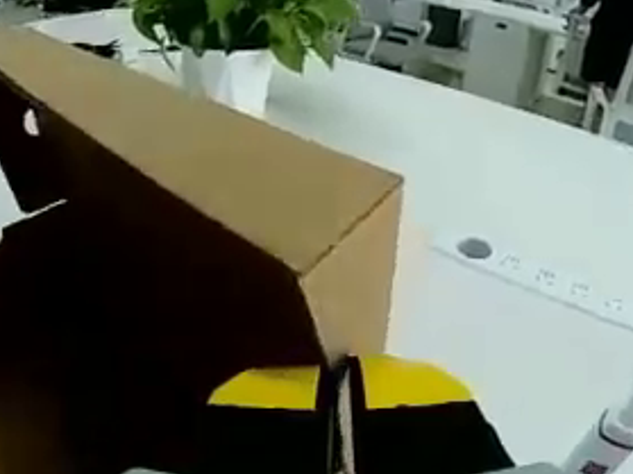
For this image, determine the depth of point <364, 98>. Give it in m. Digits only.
0.92
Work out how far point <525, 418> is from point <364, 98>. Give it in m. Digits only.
0.73
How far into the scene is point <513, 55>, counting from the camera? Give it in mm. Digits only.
2783
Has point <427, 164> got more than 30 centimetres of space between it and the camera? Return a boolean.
True
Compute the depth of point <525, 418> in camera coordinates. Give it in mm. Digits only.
332
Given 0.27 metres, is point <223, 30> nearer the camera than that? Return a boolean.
False
